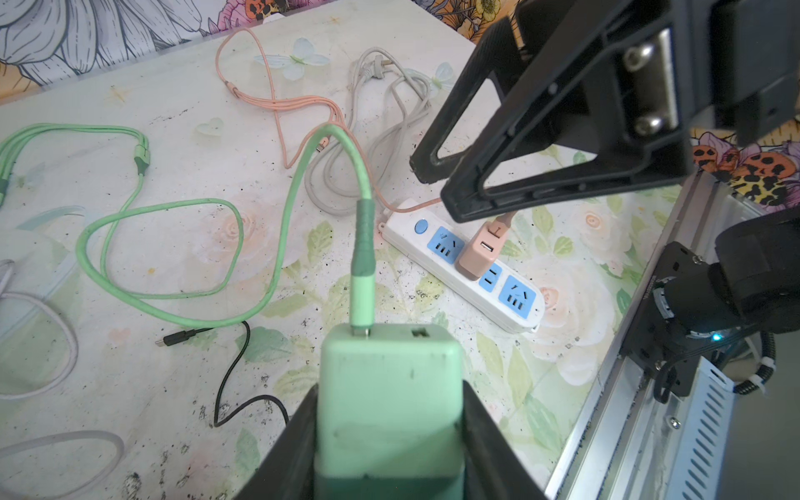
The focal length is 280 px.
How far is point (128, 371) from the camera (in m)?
0.243
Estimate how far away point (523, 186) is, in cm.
10.4
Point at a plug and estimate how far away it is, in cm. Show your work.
Position in the image: (390, 354)
Edge pixels: (316, 410), (463, 410)
Size in pixels = 463 - 316 = 147 px
Actual size ≈ 3.9 cm
Depth = focal length · actual size / size in pixels = 280 · 3.9 / 147 = 7.4 cm
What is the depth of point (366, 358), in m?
0.075
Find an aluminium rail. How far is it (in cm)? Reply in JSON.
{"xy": [606, 411], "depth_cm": 28.8}
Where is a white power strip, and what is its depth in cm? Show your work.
Position in the image: (402, 229)
Edge pixels: (395, 212), (539, 323)
Size in pixels = √((539 - 395)² + (323 - 212)²) = 182 px
Actual size ≈ 18.9 cm
Depth = focal length · actual size / size in pixels = 280 · 18.9 / 182 = 29.1 cm
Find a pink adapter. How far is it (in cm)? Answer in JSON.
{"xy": [478, 253], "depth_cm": 26.4}
